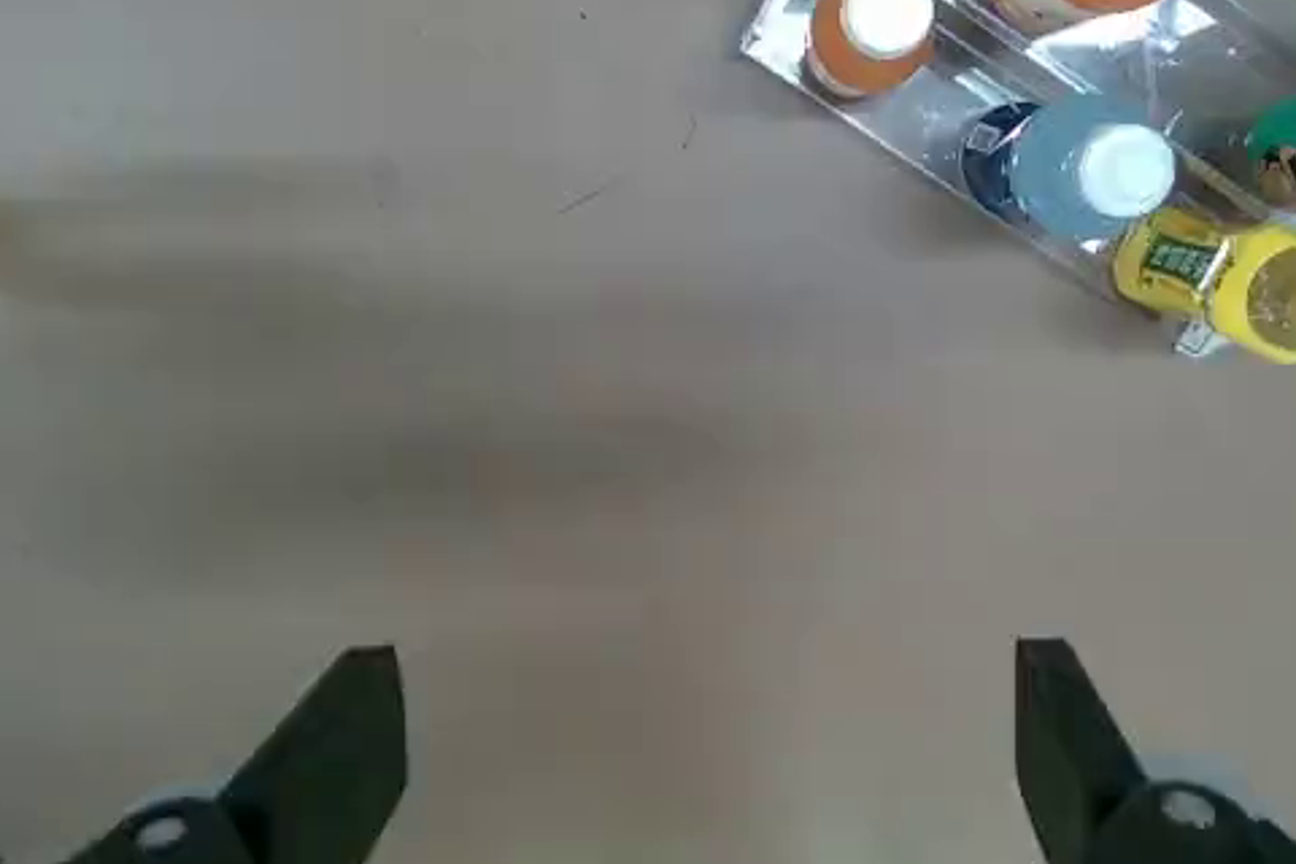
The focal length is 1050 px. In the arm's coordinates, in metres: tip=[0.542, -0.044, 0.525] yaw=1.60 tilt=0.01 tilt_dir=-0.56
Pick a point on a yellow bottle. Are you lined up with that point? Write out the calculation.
Yellow bottle: at (1273, 290)
Where the gripper would land: (768, 269)
Offset right in the image ≈ 0.240 m
Offset up in the image ≈ 0.008 m (measured parallel to the ground, though from here the point appears below the landing spot)
Image right, in the arm's axes = (cos(yaw), sin(yaw)) = (cos(1.60), sin(1.60)) = (-0.029, 1.000)
Image up, in the arm's axes = (-sin(yaw), cos(yaw)) = (-1.000, -0.029)
Move = offset right · image right + offset up · image up = 0.240 · (-0.029, 1.000) + 0.008 · (-1.000, -0.029) = (-0.015, 0.240) m
Target = tip + move = (0.542, -0.044) + (-0.015, 0.240) = (0.527, 0.196) m
Distance to move = √((-0.015)² + 0.240²) = 0.240 m
Lined up (within 0.02 m)? 0.240 ≥ 0.02, so no
